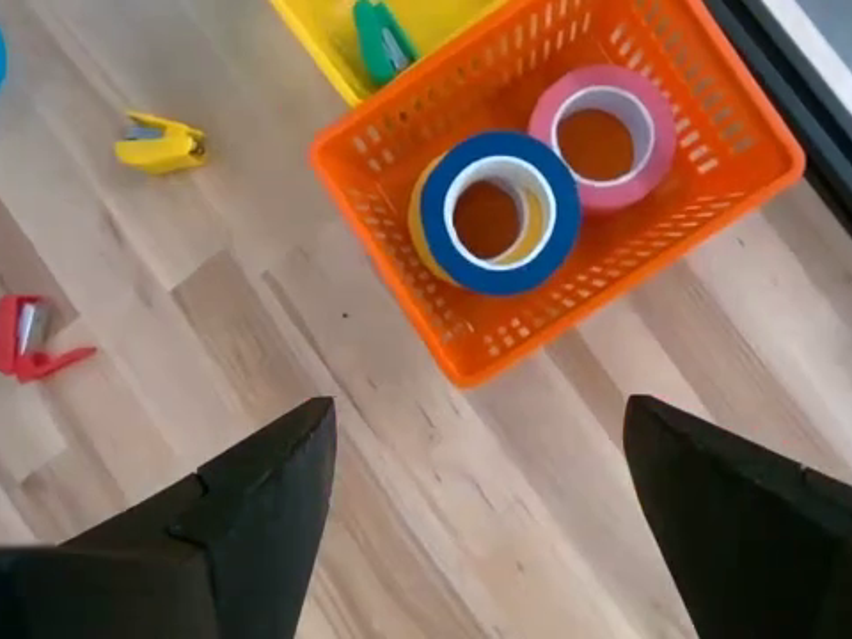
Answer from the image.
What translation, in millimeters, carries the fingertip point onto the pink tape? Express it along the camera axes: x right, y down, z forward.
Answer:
[59, -115, 129]
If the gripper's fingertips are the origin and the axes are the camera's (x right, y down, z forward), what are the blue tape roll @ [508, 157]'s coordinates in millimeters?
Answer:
[17, -80, 109]
